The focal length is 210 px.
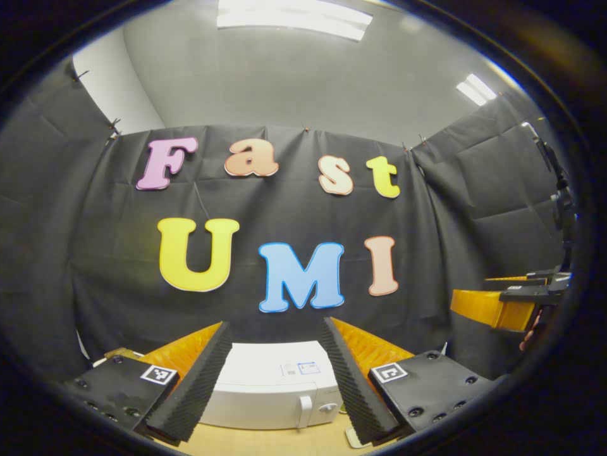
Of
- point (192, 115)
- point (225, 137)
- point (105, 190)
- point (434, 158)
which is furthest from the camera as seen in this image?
point (192, 115)

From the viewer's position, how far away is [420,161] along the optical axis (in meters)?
1.177

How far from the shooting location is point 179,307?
60.0 cm

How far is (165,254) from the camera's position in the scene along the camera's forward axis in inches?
25.18

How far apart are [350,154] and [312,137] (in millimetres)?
247

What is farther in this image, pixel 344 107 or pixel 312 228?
pixel 344 107

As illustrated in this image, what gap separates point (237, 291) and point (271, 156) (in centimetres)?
72.4

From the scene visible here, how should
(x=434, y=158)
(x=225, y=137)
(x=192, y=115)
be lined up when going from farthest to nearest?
(x=192, y=115)
(x=434, y=158)
(x=225, y=137)

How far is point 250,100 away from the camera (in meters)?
1.881

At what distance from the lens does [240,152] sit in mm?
906

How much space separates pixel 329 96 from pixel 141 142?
2.009m

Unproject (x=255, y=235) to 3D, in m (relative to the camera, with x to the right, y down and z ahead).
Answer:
(-0.193, 0.033, 0.792)

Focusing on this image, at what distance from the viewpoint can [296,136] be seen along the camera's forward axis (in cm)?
103.7

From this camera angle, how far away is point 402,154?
4.135ft

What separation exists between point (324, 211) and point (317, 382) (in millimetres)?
754

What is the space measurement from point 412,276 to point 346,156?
814 mm

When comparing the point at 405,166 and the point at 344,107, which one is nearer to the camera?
the point at 405,166

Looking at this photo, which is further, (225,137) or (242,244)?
(225,137)

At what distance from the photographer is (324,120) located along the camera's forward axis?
2.227 m

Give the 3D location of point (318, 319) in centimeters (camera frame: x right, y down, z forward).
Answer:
(7.4, 42.0, 74.6)

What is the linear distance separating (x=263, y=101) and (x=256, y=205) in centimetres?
194.4

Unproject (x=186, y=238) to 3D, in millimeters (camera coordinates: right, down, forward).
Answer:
(-457, 45, 694)

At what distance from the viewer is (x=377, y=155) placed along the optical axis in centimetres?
117.7
